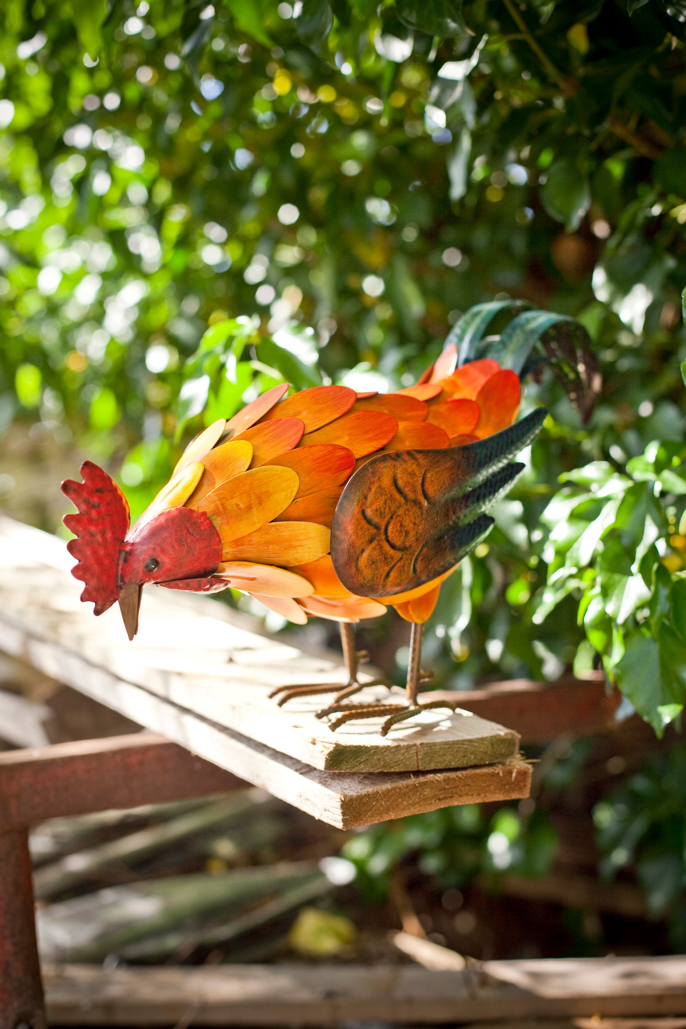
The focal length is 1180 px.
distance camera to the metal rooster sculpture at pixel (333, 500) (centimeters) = 88.7
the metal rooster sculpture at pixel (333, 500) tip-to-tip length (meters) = 0.410
